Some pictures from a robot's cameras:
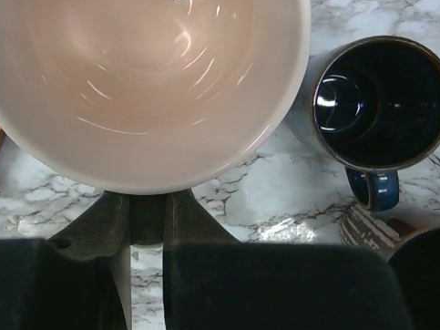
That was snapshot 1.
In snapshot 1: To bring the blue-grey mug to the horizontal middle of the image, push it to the left.
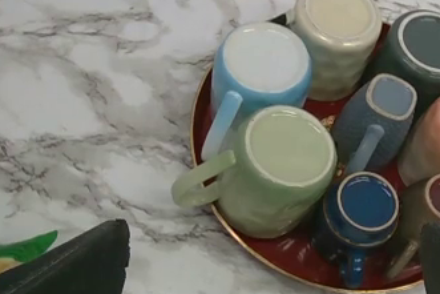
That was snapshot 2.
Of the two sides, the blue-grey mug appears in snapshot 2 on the right.
